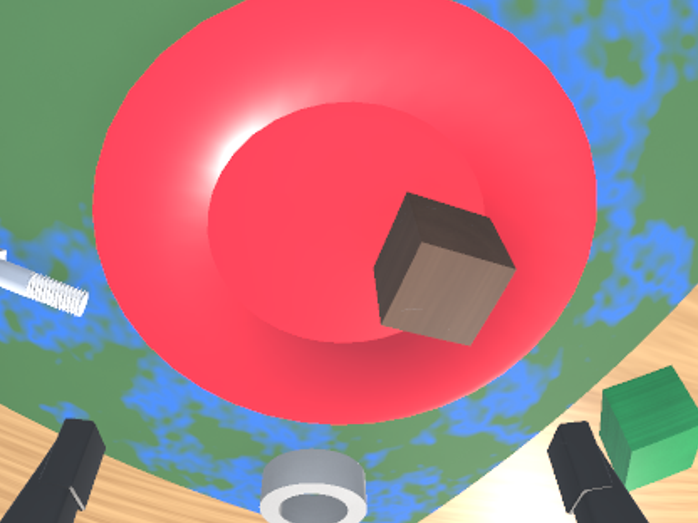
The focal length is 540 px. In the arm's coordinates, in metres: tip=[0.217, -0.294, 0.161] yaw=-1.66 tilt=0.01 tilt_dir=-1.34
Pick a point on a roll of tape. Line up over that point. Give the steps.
Roll of tape: at (314, 478)
Where the gripper would land: (325, 261)
Error right in the image: about -0.005 m
Error up in the image: about -0.105 m
Image right, in the arm's axes = (cos(yaw), sin(yaw)) = (cos(-1.66), sin(-1.66)) = (-0.089, -0.996)
Image up, in the arm's axes = (-sin(yaw), cos(yaw)) = (0.996, -0.089)
Move = error right * image right + error up * image up = -0.005 * (-0.089, -0.996) + (-0.105) * (0.996, -0.089) = (-0.104, 0.014) m
Goal = tip + move = (0.217, -0.294) + (-0.104, 0.014) = (0.113, -0.280) m
Distance to move = sqrt((-0.104)^2 + 0.014^2) = 0.105 m
Lined up before the move (within 0.02 m)? 0.105 >= 0.02, so no
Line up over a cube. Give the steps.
Cube: at (440, 270)
Where the gripper would land: (325, 261)
Error right in the image: about 0.030 m
Error up in the image: about 0.017 m
Image right, in the arm's axes = (cos(yaw), sin(yaw)) = (cos(-1.66), sin(-1.66)) = (-0.089, -0.996)
Image up, in the arm's axes = (-sin(yaw), cos(yaw)) = (0.996, -0.089)
Move = error right * image right + error up * image up = 0.030 * (-0.089, -0.996) + 0.017 * (0.996, -0.089) = (0.014, -0.031) m
Goal = tip + move = (0.217, -0.294) + (0.014, -0.031) = (0.231, -0.325) m
Distance to move = sqrt(0.014^2 + (-0.031)^2) = 0.034 m
Lined up before the move (within 0.02 m)? 0.034 >= 0.02, so no
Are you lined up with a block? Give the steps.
Block: at (650, 428)
Where the gripper would land: (325, 261)
Error right in the image: about 0.136 m
Error up in the image: about -0.071 m
Image right, in the arm's axes = (cos(yaw), sin(yaw)) = (cos(-1.66), sin(-1.66)) = (-0.089, -0.996)
Image up, in the arm's axes = (-sin(yaw), cos(yaw)) = (0.996, -0.089)
Move = error right * image right + error up * image up = 0.136 * (-0.089, -0.996) + (-0.071) * (0.996, -0.089) = (-0.083, -0.129) m
Goal = tip + move = (0.217, -0.294) + (-0.083, -0.129) = (0.134, -0.423) m
Distance to move = sqrt((-0.083)^2 + (-0.129)^2) = 0.153 m
Lined up (within 0.02 m)? 0.153 >= 0.02, so no
